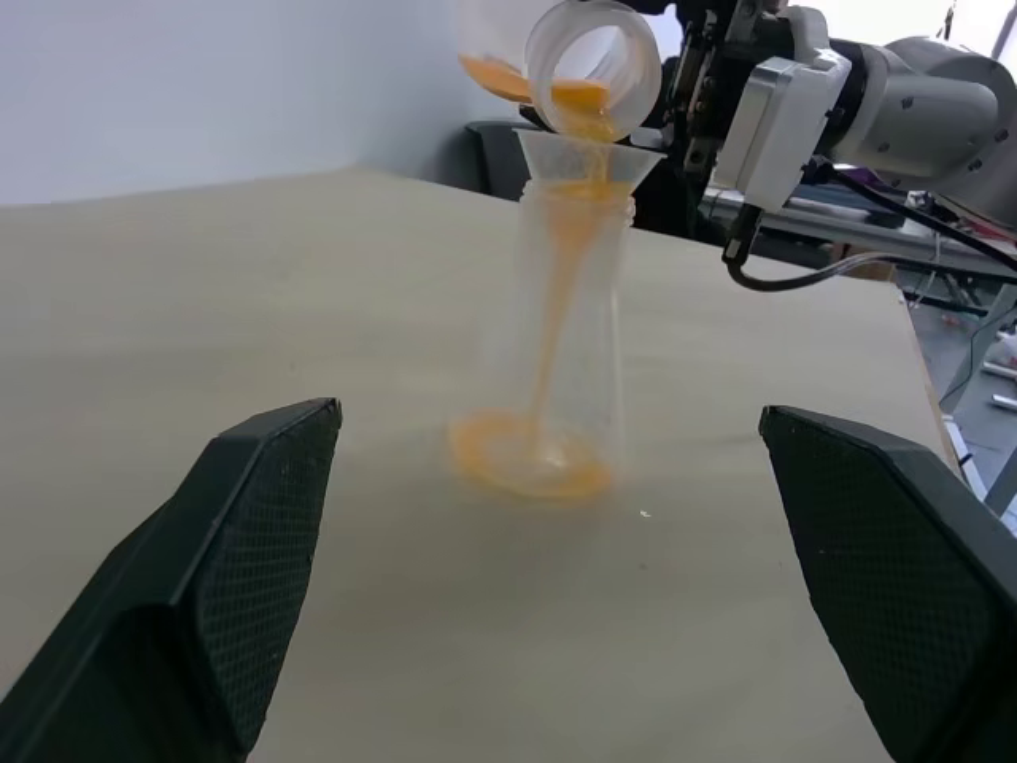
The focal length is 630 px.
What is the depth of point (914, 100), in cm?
27.3
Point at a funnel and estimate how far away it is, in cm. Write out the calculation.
Position in the image: (566, 167)
Edges: (525, 154), (647, 172)
Apparent span = sqrt((647 - 525)^2 + (172 - 154)^2) = 123 px
Physical span ≈ 4.8 cm
Distance = focal length * physical span / apparent span = 630 * 4.8 / 123 = 24.6 cm
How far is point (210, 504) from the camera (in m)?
0.064
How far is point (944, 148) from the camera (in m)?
0.286
